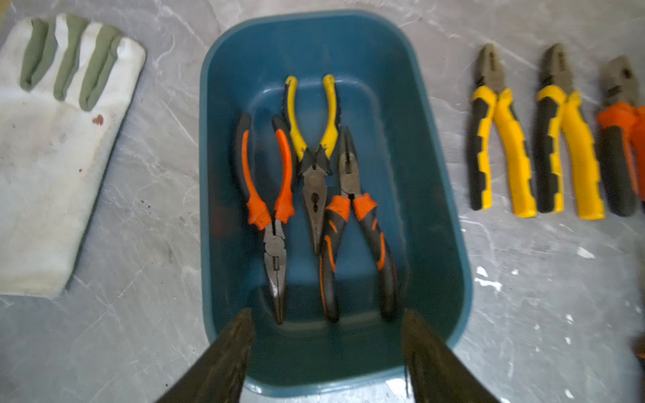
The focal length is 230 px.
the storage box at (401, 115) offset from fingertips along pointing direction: 5 in
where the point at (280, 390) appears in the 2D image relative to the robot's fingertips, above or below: below
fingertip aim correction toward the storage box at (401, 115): right by 3 in and up by 2 in
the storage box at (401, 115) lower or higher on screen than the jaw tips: higher
